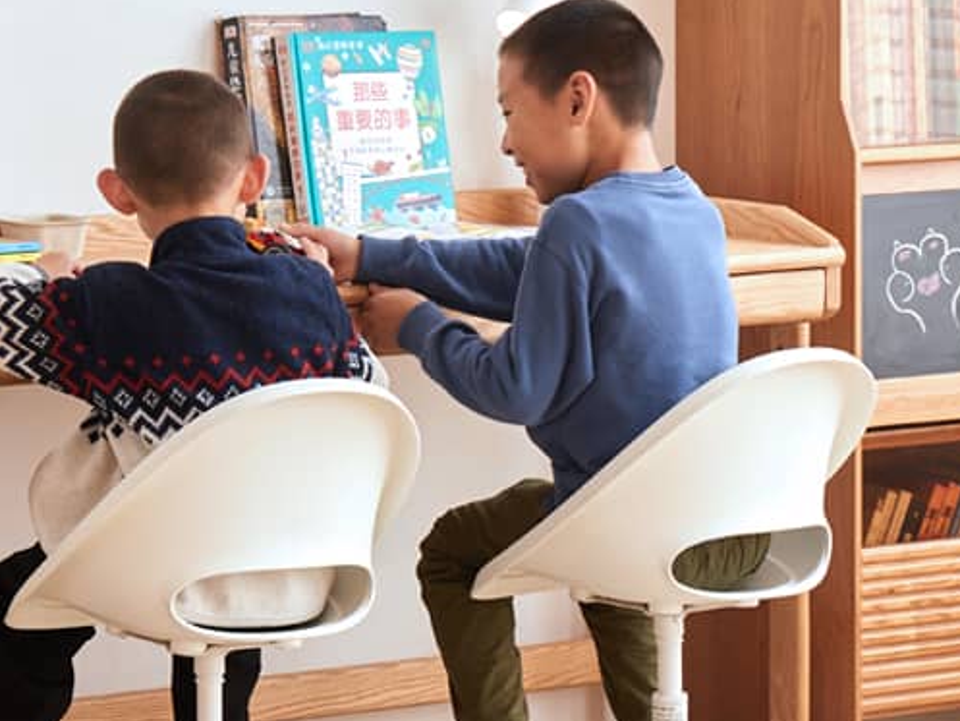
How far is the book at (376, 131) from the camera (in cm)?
575.5
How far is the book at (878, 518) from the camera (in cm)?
620.1
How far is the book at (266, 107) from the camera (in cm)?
571.9
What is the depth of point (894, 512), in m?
6.22
